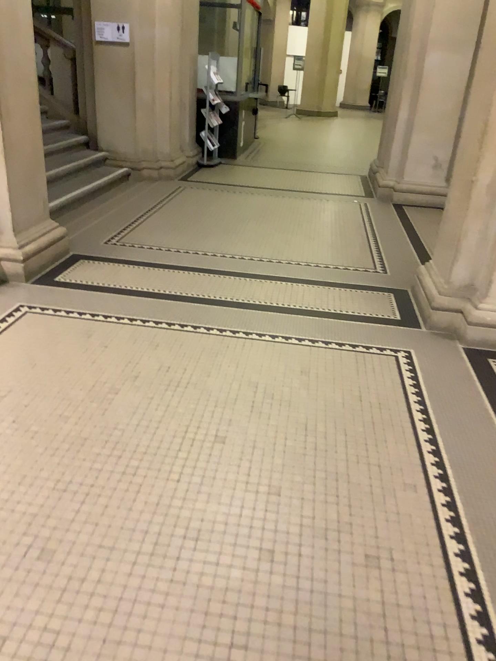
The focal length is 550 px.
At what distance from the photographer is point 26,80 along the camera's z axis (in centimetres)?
353

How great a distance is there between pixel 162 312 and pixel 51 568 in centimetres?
197

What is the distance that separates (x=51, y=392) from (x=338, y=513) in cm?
143

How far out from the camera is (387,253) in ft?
16.0

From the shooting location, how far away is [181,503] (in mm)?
1997

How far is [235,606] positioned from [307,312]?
227cm

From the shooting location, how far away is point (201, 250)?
4.68m

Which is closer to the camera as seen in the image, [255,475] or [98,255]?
[255,475]

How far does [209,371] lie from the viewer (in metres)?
2.86

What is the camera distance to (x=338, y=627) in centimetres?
158

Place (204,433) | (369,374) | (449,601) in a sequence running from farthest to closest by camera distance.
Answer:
(369,374)
(204,433)
(449,601)

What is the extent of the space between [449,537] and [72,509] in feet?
4.36

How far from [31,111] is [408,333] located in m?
2.85

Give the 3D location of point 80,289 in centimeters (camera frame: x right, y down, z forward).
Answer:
(-114, -23, 375)

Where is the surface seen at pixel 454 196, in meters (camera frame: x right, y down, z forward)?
(1.30, -0.80, 3.43)

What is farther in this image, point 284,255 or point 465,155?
point 284,255

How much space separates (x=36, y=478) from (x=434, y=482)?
1541 mm

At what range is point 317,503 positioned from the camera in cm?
204

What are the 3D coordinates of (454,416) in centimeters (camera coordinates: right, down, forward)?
(100, 45, 264)

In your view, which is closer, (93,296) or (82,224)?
(93,296)

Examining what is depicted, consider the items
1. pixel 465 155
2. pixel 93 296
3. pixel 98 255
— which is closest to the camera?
pixel 465 155

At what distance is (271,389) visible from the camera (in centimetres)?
274

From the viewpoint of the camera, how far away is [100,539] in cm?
182
